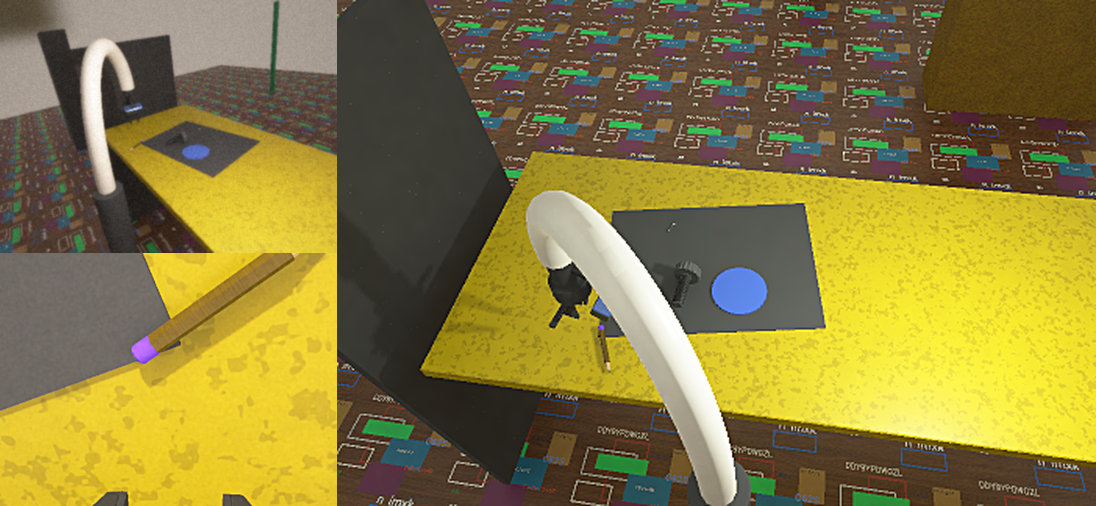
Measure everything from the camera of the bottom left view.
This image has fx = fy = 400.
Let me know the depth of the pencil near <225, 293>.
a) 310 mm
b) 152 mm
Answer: b
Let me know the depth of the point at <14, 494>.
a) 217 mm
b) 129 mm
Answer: a
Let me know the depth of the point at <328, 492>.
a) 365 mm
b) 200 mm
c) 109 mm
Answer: b
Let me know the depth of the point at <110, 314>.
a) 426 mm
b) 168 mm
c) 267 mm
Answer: b
